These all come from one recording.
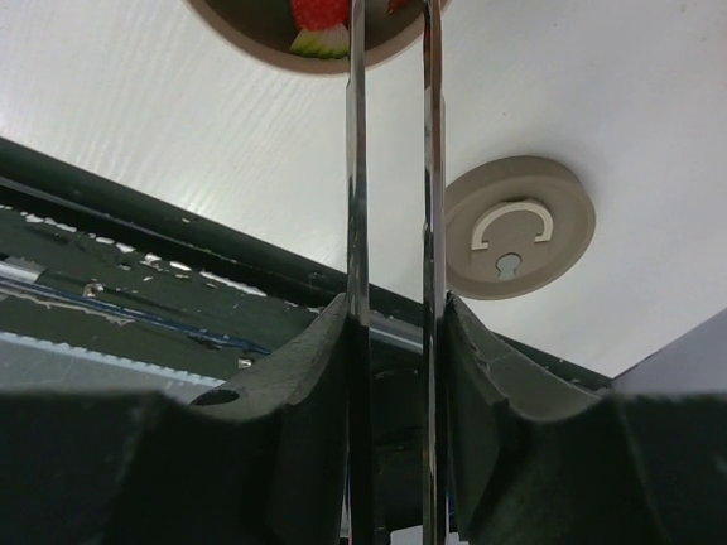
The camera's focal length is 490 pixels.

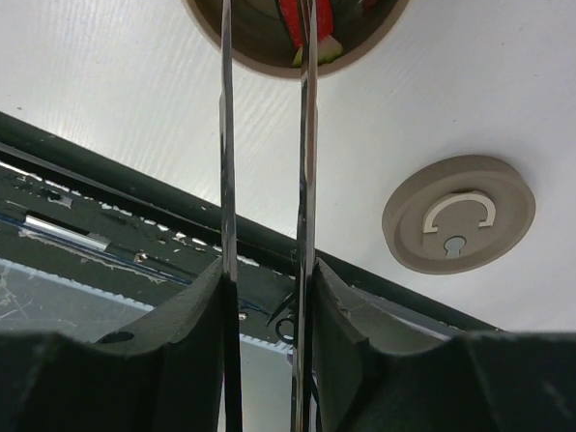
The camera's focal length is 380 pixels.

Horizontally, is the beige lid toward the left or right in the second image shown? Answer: right
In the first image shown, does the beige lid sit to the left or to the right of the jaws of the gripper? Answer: right
